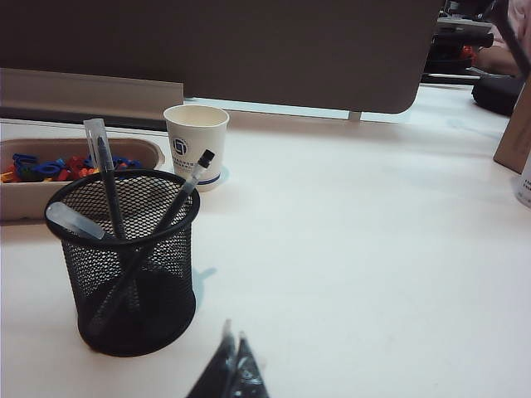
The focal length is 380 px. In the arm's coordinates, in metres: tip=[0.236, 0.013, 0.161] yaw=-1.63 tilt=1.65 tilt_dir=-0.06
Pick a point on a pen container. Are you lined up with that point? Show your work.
Pen container: at (153, 314)
Where the gripper would land if it went straight down: below the picture
Offset right in the picture ~ -0.063 m
Offset up in the picture ~ 0.117 m
Picture right, in the arm's axes = (cos(yaw), sin(yaw)) = (cos(-1.63), sin(-1.63)) = (-0.059, -0.998)
Picture up, in the arm's axes = (-sin(yaw), cos(yaw)) = (0.998, -0.059)
Move = offset right * picture right + offset up * picture up = -0.063 * (-0.059, -0.998) + 0.117 * (0.998, -0.059) = (0.120, 0.056) m
Goal = tip + move = (0.236, 0.013) + (0.120, 0.056) = (0.356, 0.069) m
Length of the move = sqrt(0.120**2 + 0.056**2) = 0.132 m
Lined up (within 0.02 m)? 0.132 >= 0.02, so no
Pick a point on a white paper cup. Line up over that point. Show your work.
White paper cup: at (188, 137)
Where the gripper would land if it went straight down: below the picture
Offset right in the picture ~ -0.080 m
Offset up in the picture ~ 0.318 m
Picture right, in the arm's axes = (cos(yaw), sin(yaw)) = (cos(-1.63), sin(-1.63)) = (-0.059, -0.998)
Picture up, in the arm's axes = (-sin(yaw), cos(yaw)) = (0.998, -0.059)
Move = offset right * picture right + offset up * picture up = -0.080 * (-0.059, -0.998) + 0.318 * (0.998, -0.059) = (0.322, 0.061) m
Goal = tip + move = (0.236, 0.013) + (0.322, 0.061) = (0.558, 0.074) m
Length of the move = sqrt(0.322**2 + 0.061**2) = 0.328 m
Lined up to begin with (within 0.02 m)? 0.328 >= 0.02, so no
